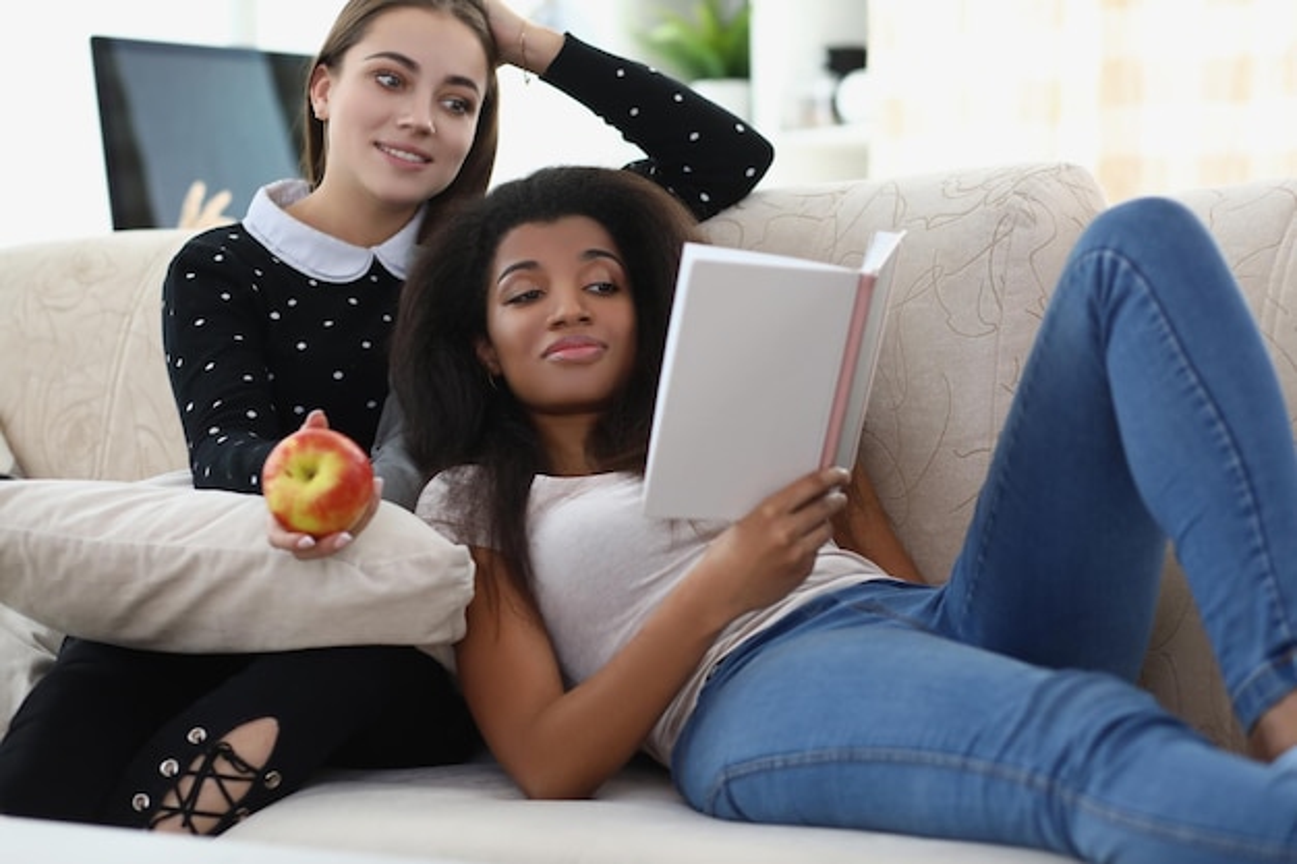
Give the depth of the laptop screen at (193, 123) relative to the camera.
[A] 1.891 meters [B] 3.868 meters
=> B
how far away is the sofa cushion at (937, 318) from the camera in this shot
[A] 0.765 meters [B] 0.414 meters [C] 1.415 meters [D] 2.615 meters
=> D
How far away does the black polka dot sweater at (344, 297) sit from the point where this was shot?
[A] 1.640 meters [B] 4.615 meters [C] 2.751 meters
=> C
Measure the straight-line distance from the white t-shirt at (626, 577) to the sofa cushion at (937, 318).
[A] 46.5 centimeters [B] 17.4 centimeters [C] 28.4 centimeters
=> A
